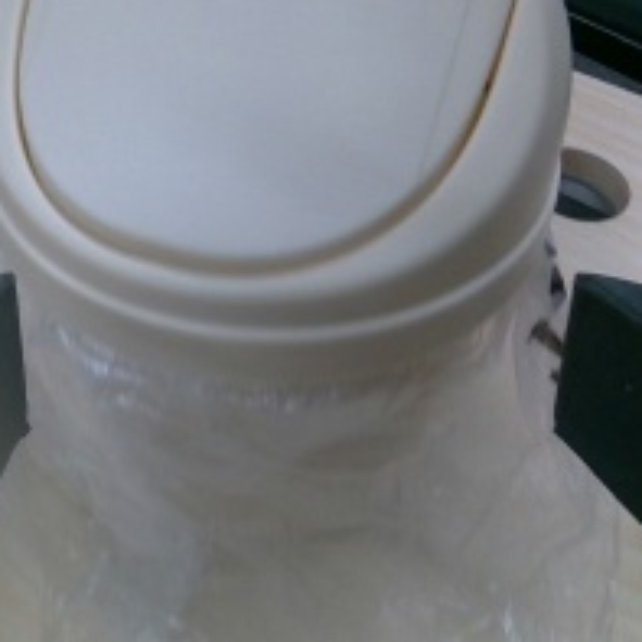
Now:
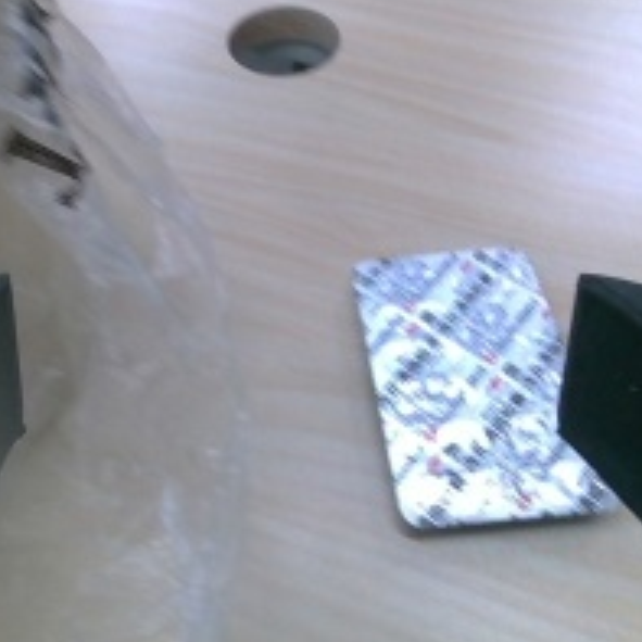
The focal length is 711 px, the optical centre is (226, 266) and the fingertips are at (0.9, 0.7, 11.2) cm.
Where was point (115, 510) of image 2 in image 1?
[462, 612]
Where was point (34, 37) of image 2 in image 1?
[551, 260]
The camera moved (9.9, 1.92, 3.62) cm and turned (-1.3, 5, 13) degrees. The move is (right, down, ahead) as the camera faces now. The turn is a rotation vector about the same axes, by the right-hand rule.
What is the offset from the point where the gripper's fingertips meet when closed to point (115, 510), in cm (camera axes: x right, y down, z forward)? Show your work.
In image 1: (462, 612)
Lens distortion: small
Without the rotation = (462, 612) rotated by (1.3, -5, -13) degrees = (460, 530)
Shift in x = 460 - 115 = 345 px
Pixels from centre = 460 - 226 = 234 px
Depth = (focal length · move right - pixels from centre · move ahead) / shift = (711 · 9.9 - 234 · 3.62) / 345 = (7038.9 - 847.08) / 345 = 6191.82 / 345 = 17.9 cm
Right of the camera = (x - centre x) · depth / focal length = (115 - 226) · 17.9 / 711 = -2.8 cm
Down from the camera = (y - centre y) · depth / focal length = (510 - 266) · 17.9 / 711 = 6.1 cm
Offset = (right, down, depth) - fingertips = (-2.8, 6.1, 17.9) - (0.9, 0.7, 11.2) = (-3.7, 5.4, 6.7) cm
Between the fingers? no
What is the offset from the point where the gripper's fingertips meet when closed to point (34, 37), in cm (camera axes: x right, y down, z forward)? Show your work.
In image 1: (551, 260)
Lens distortion: small
Without the rotation = (551, 260) rotated by (1.3, -5, -13) degrees = (469, 181)
Shift in x = 469 - 34 = 435 px
Pixels from centre = 469 - 226 = 243 px
Depth = (focal length · move right - pixels from centre · move ahead) / shift = (711 · 9.9 - 243 · 3.62) / 435 = (7038.9 - 879.66) / 435 = 6159.24 / 435 = 14.2 cm
Right of the camera = (x - centre x) · depth / focal length = (34 - 226) · 14.2 / 711 = -3.8 cm
Down from the camera = (y - centre y) · depth / focal length = (37 - 266) · 14.2 / 711 = -4.6 cm
Offset = (right, down, depth) - fingertips = (-3.8, -4.6, 14.2) - (0.9, 0.7, 11.2) = (-4.7, -5.3, 3.0) cm
Between the fingers? no
